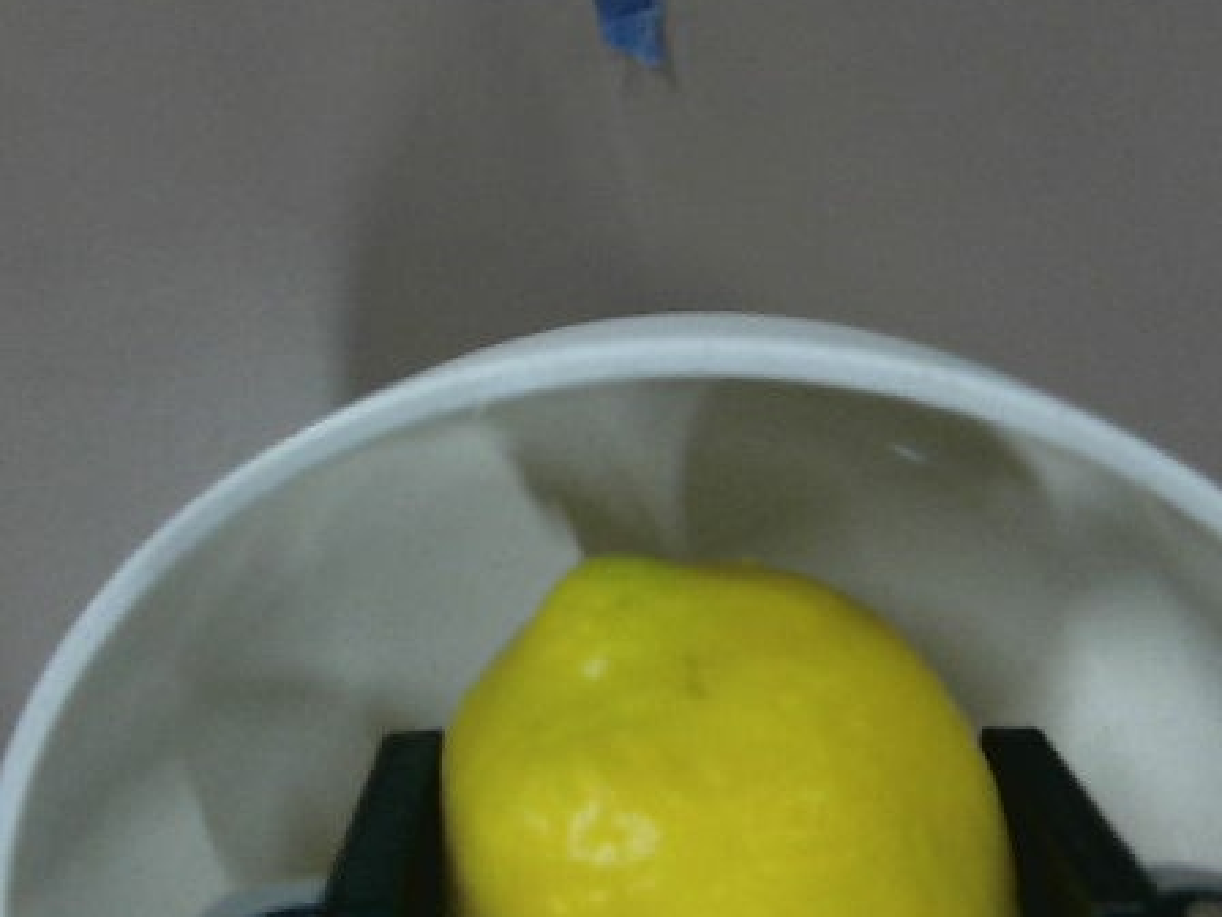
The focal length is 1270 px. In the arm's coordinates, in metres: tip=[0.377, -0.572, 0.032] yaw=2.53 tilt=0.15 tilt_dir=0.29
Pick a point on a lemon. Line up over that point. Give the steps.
Lemon: at (721, 770)
Going straight down, the gripper lands at: (709, 789)
Offset right in the image ≈ 0.001 m
Offset up in the image ≈ 0.018 m
Image right, in the arm's axes = (cos(yaw), sin(yaw)) = (cos(2.53), sin(2.53)) = (-0.819, 0.574)
Image up, in the arm's axes = (-sin(yaw), cos(yaw)) = (-0.574, -0.819)
Move = offset right × image right + offset up × image up = 0.001 × (-0.819, 0.574) + 0.018 × (-0.574, -0.819) = (-0.011, -0.014) m
New position = tip + move = (0.377, -0.572) + (-0.011, -0.014) = (0.366, -0.586) m
Distance to move = √((-0.011)² + (-0.014)²) = 0.018 m
Lined up already (within 0.02 m)? 0.018 < 0.02, so yes
